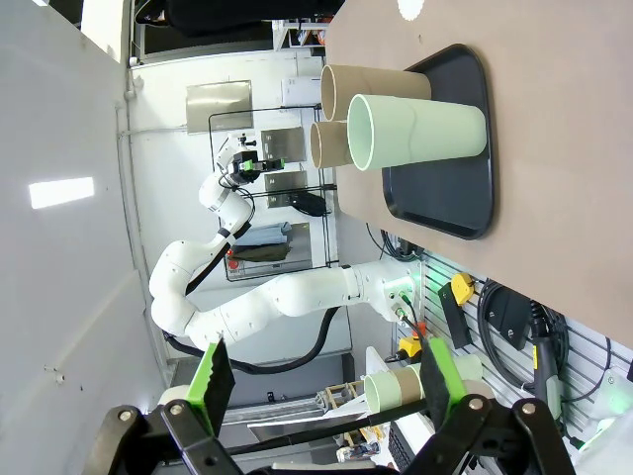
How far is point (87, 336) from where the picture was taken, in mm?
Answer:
2491 millimetres.
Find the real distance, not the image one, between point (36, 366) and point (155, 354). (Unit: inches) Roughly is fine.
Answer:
98 inches.
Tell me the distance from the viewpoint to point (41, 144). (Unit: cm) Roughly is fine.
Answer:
198 centimetres.
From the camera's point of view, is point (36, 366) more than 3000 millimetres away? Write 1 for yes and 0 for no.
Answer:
0
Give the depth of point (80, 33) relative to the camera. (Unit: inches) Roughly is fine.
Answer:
91 inches.
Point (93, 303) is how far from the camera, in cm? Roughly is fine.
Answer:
273 centimetres.
